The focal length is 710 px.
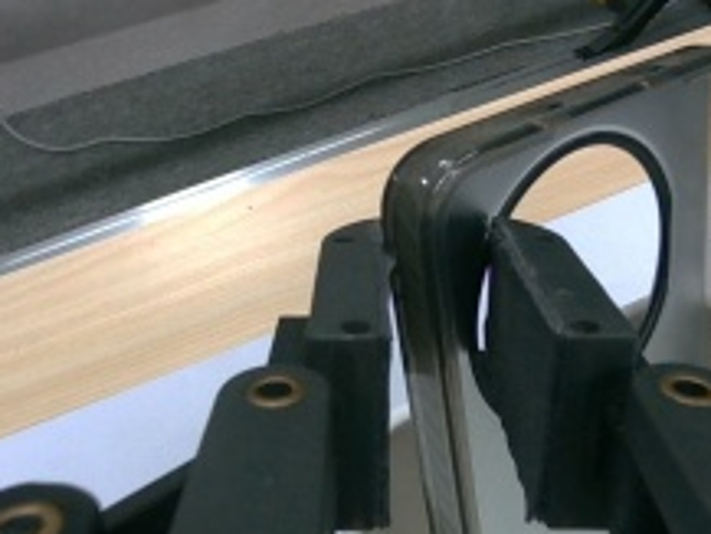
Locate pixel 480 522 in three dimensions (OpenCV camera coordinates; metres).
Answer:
(0.019, 0.040, 0.112)

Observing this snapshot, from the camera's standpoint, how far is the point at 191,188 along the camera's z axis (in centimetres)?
130.9

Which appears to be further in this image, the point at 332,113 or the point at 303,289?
the point at 332,113

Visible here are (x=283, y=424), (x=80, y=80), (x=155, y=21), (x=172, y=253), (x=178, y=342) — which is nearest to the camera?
(x=283, y=424)

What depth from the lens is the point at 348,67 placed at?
4.876 feet

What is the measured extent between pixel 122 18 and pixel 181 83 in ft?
1.085

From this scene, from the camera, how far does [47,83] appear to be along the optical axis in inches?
61.12

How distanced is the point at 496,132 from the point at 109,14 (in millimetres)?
1809

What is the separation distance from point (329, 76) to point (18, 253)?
685 millimetres

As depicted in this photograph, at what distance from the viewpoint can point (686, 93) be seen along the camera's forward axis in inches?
5.15

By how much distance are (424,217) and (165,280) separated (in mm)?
247

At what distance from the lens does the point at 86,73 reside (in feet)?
5.124

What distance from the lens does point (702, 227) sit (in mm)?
153

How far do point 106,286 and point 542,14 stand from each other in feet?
4.733

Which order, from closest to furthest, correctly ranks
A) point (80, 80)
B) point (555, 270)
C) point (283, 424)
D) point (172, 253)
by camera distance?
1. point (283, 424)
2. point (555, 270)
3. point (172, 253)
4. point (80, 80)

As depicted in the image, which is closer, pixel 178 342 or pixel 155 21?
pixel 178 342

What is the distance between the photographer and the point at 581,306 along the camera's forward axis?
79 mm

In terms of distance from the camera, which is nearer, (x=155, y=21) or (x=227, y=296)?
(x=227, y=296)

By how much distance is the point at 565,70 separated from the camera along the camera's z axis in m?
1.419

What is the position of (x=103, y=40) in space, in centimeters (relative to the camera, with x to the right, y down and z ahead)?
(-58.2, -52.4, 163.5)

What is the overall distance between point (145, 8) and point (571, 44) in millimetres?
1006

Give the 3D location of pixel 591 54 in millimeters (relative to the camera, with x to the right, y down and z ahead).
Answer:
(481, -434, 1411)

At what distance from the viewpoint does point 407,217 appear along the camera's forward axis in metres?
0.097
